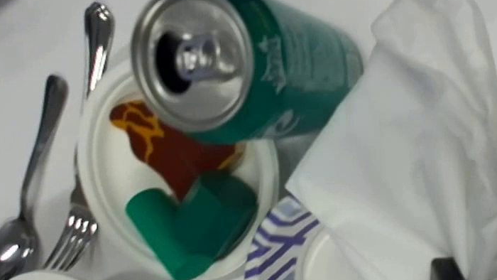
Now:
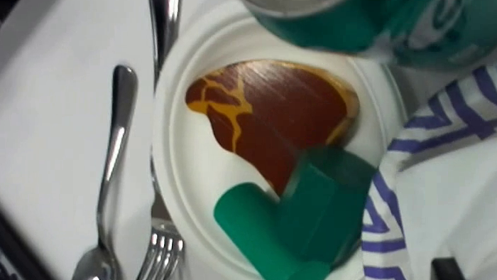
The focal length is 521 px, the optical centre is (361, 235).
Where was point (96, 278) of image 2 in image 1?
[15, 245]
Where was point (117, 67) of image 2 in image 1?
[51, 76]
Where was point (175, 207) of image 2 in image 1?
[93, 197]
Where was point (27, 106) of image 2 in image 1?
out of view
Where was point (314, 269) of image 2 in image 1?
[201, 260]
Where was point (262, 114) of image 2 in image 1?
[171, 139]
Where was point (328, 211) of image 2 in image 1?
[212, 221]
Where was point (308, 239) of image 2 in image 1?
[196, 239]
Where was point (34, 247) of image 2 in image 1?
out of view
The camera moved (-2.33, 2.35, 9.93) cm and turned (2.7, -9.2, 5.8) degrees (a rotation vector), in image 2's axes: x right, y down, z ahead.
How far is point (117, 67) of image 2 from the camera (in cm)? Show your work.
Match in image 1: (51, 76)
Lens distortion: small
Without the rotation = (51, 76) rotated by (-2.7, 9.2, -5.8) degrees = (146, 139)
Shift in y = 139 - 67 = 72 px
Pixels from centre = 139 - 235 = -96 px
Depth = (focal length * move down - pixels from centre * move ahead) / shift = (521 * 2.35 - (-96) * 9.93) / 72 = (1224.35 - (-953.28)) / 72 = 2177.63 / 72 = 30.2 cm
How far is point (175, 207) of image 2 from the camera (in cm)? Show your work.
Match in image 1: (93, 197)
Lens distortion: small
Without the rotation = (93, 197) rotated by (-2.7, 9.2, -5.8) degrees = (191, 245)
Shift in y = 245 - 207 = 38 px
Pixels from centre = 245 - 235 = 10 px
Depth = (focal length * move down - pixels from centre * move ahead) / shift = (521 * 2.35 - 10 * 9.93) / 38 = (1224.35 - 99.3) / 38 = 1125.05 / 38 = 29.6 cm
